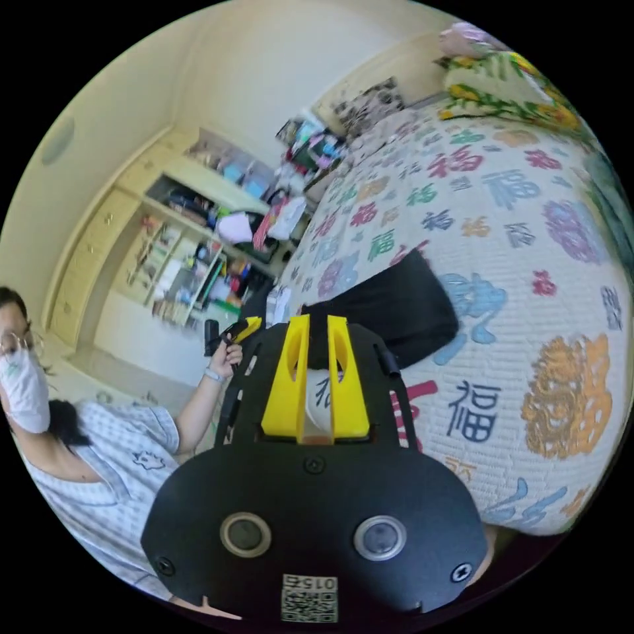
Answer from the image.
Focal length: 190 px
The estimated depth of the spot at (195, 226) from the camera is 191 cm.
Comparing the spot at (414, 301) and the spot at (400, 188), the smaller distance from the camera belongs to the spot at (414, 301).
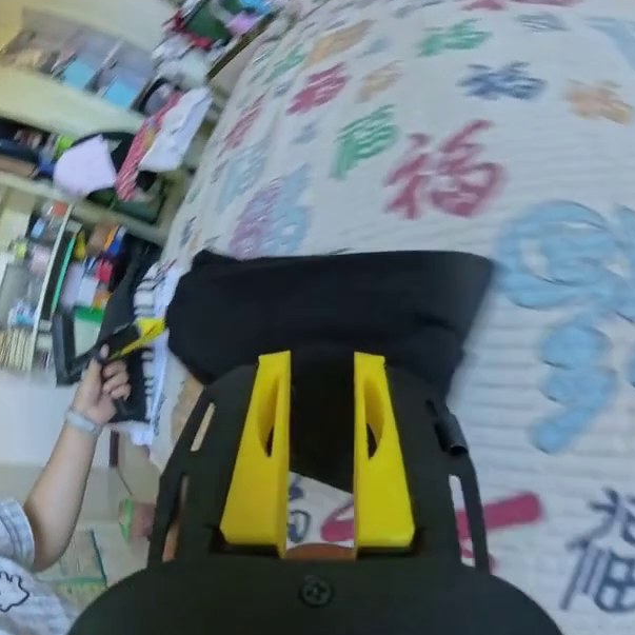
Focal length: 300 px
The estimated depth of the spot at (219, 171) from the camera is 66 cm.
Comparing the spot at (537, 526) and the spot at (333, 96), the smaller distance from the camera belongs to the spot at (537, 526).
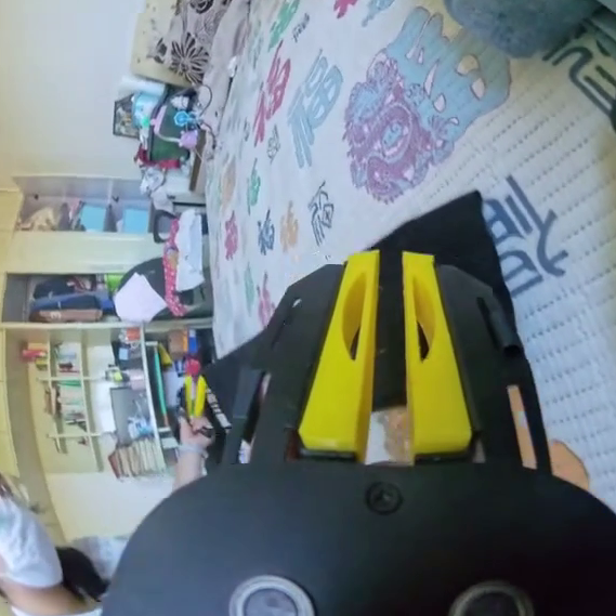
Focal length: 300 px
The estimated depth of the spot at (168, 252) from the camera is 203 cm.
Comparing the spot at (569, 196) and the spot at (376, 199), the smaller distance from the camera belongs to the spot at (569, 196).
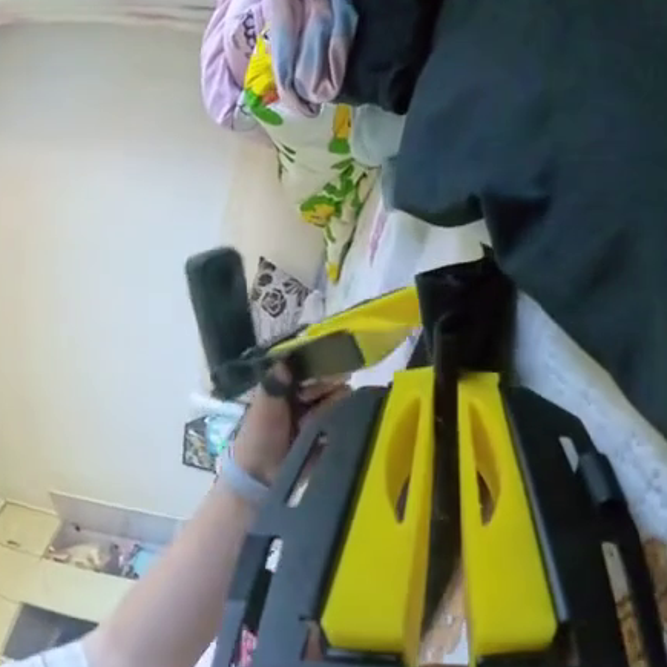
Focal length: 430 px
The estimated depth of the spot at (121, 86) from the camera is 208 cm.
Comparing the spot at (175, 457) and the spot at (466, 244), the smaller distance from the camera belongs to the spot at (466, 244).
